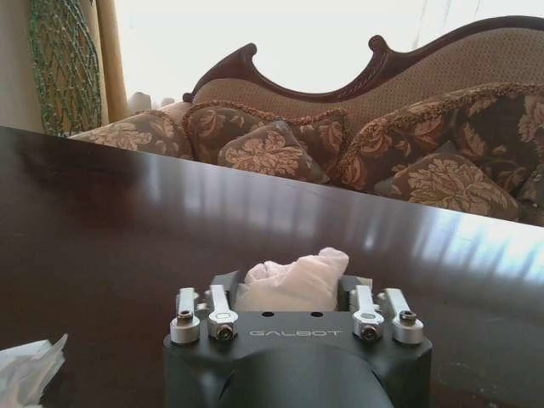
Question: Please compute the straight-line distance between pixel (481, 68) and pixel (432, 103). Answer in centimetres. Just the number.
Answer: 26.1

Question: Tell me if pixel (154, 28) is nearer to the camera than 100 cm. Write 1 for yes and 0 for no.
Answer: 0

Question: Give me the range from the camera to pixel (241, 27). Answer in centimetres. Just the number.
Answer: 200.5

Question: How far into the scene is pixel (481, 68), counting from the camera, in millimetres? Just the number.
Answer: 1251

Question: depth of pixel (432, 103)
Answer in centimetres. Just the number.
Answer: 120.7

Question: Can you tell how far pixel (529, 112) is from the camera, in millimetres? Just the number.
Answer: 1082

